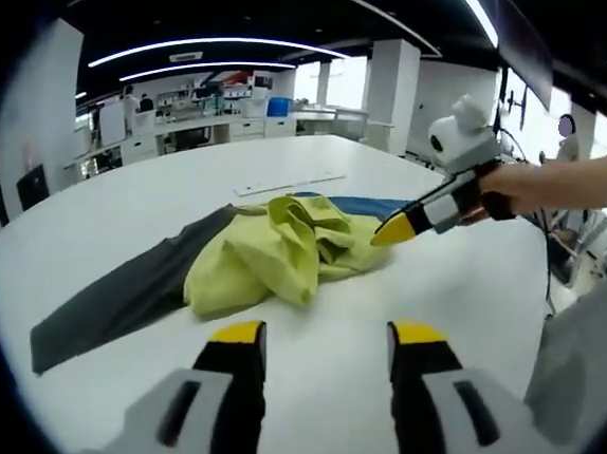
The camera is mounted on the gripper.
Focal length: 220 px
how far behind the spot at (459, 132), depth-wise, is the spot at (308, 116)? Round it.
Estimated 2.6 metres.

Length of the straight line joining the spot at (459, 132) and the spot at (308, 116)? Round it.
Close to 3.0 metres.

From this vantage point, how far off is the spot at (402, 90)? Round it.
I'd say 3.6 metres.

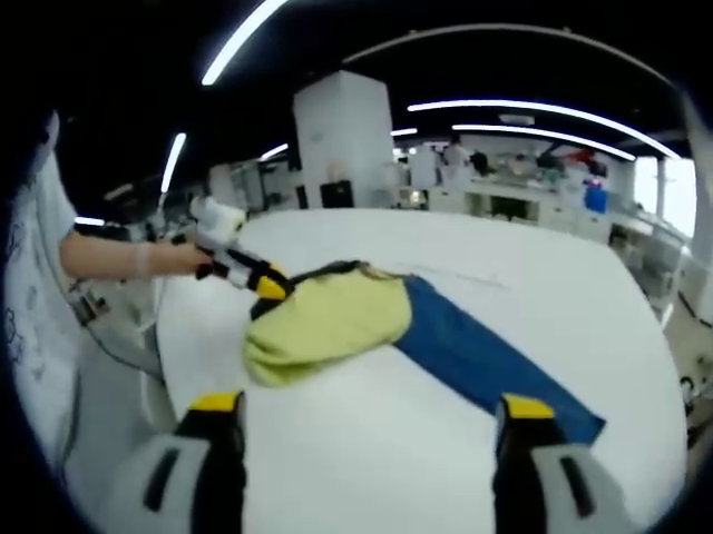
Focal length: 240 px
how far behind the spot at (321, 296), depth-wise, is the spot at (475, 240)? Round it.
Estimated 0.2 metres.

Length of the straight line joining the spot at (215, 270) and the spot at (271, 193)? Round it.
Close to 6.2 metres.

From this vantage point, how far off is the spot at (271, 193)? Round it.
I'd say 5.5 metres.

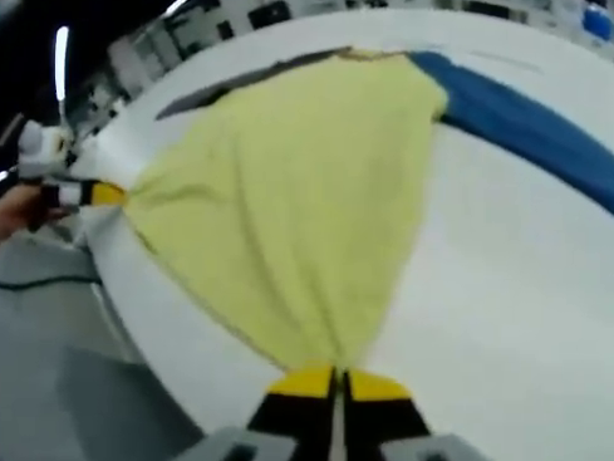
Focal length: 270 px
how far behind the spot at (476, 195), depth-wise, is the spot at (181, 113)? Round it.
Estimated 0.3 metres.

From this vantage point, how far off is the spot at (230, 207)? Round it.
I'd say 0.2 metres.

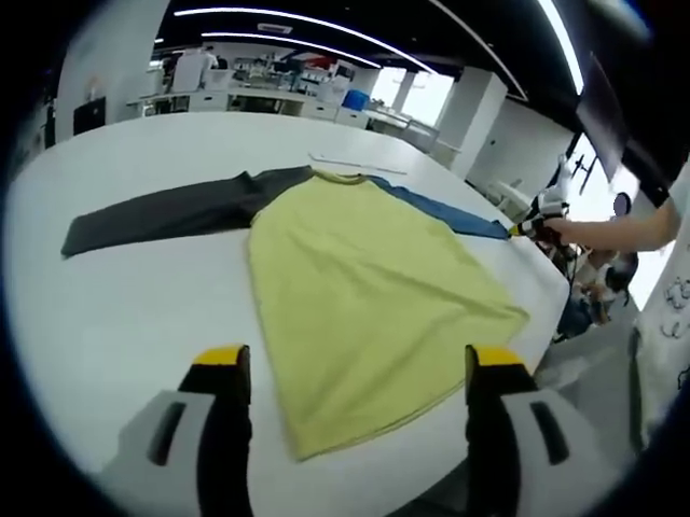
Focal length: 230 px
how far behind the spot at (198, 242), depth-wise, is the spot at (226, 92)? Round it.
Estimated 1.3 metres.

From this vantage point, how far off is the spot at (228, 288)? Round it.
I'd say 0.2 metres.

